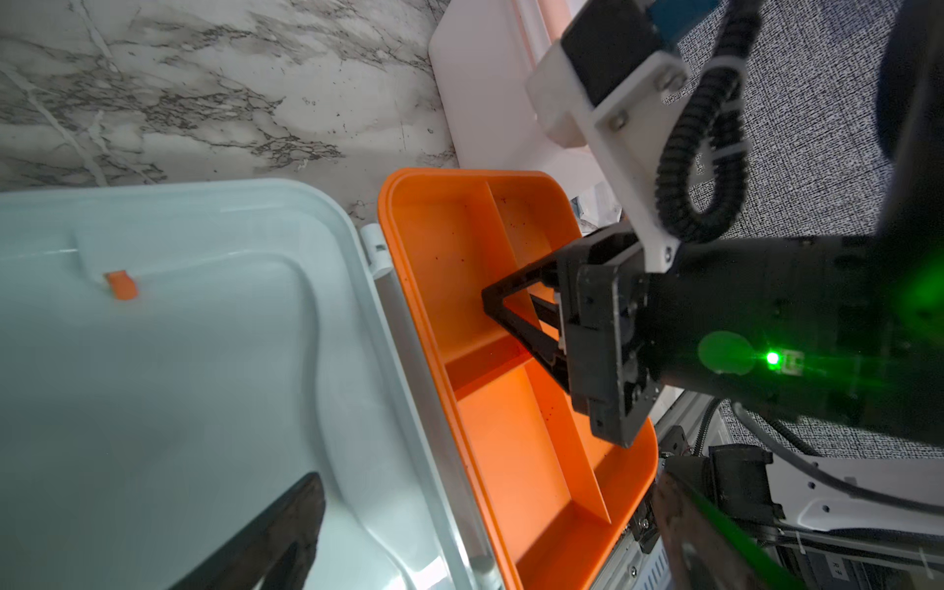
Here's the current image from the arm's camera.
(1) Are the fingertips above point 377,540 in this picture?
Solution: yes
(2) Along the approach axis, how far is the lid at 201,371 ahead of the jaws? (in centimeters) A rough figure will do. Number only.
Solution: 3
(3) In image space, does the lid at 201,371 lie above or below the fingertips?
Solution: above
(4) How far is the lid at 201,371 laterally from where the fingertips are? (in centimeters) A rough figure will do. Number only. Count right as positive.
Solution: -10
